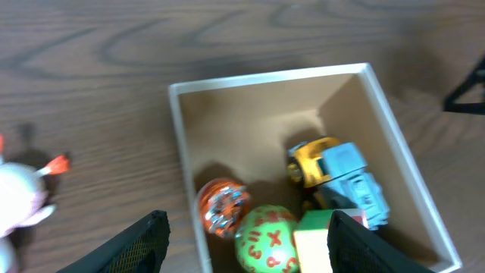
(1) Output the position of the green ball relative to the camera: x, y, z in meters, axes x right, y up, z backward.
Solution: 0.017, -0.083, -0.192
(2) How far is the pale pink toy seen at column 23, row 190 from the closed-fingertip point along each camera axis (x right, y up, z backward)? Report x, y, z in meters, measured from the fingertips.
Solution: -0.179, -0.010, -0.103
